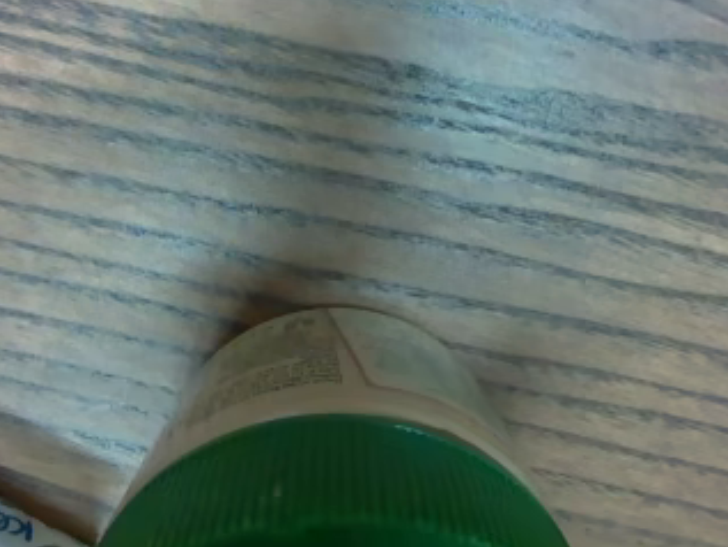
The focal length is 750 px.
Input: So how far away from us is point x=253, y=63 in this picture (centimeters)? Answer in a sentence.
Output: The distance from the camera to point x=253, y=63 is 14.0 cm.
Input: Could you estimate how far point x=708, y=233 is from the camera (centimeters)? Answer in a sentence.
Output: The distance between the camera and point x=708, y=233 comes out to 14.9 cm.
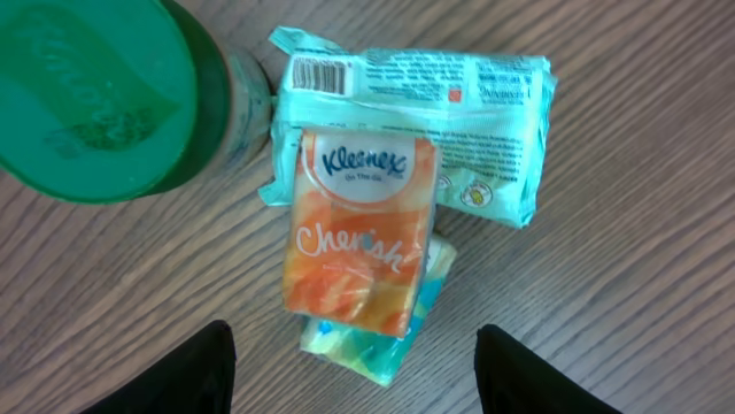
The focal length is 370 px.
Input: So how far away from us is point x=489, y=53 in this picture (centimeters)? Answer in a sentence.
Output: The distance from the camera to point x=489, y=53 is 17.9 cm.
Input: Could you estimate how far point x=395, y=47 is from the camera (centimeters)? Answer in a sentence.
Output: The distance between the camera and point x=395, y=47 comes out to 17.8 cm.
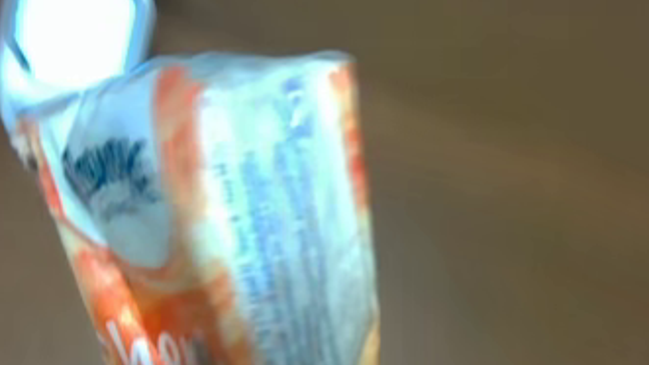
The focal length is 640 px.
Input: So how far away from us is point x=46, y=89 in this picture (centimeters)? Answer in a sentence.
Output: The distance from the camera to point x=46, y=89 is 43.7 cm.
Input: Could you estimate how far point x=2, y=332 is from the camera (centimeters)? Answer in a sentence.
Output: The distance between the camera and point x=2, y=332 comes out to 40.7 cm.
